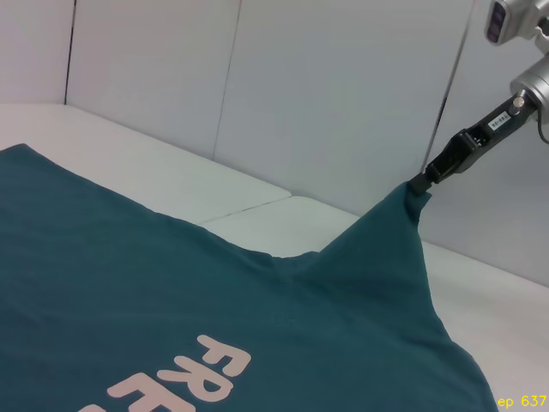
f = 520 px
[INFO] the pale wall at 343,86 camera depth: 84.7 cm
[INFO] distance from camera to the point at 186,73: 98.9 cm
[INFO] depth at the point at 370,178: 85.0 cm
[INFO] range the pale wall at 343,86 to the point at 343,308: 45.0 cm
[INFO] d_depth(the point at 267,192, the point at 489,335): 32.2 cm
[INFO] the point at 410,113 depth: 80.4 cm
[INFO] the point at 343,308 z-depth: 51.2 cm
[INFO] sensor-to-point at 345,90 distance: 84.6 cm
